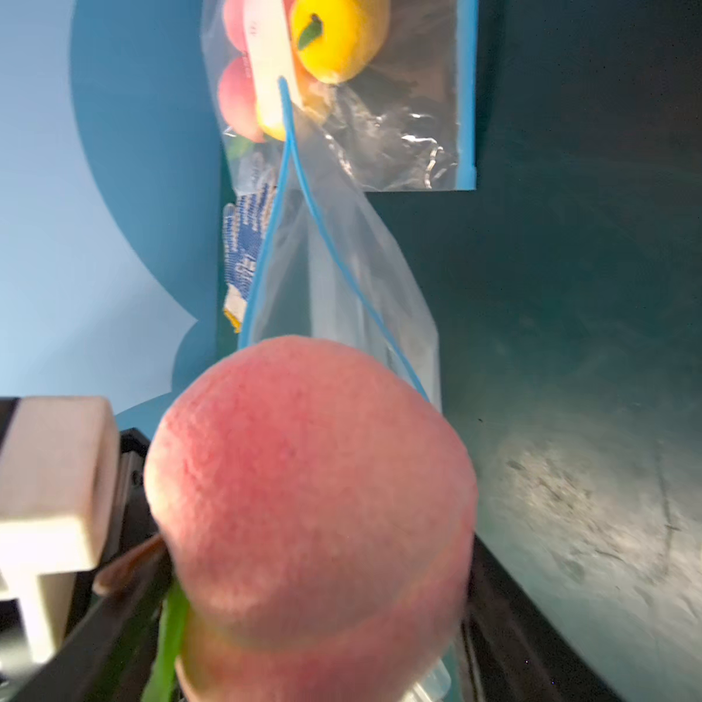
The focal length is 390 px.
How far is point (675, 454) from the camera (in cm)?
18.3
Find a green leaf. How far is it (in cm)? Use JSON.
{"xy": [172, 620], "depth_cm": 7.9}
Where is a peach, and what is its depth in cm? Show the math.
Location: (312, 493)
Edge pixels: (155, 519), (474, 519)
Size in the image = 474 - 155 = 319 px
Actual size ≈ 6.2 cm
Depth = focal length * actual size / size in the image = 390 * 6.2 / 319 = 7.6 cm
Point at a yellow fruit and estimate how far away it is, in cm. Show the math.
Location: (340, 30)
Edge pixels: (292, 42), (383, 42)
Size in the image = 383 - 292 = 91 px
Actual size ≈ 7.0 cm
Depth = focal length * actual size / size in the image = 390 * 7.0 / 91 = 30.0 cm
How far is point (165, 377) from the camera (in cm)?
72.4
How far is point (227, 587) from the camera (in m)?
0.07
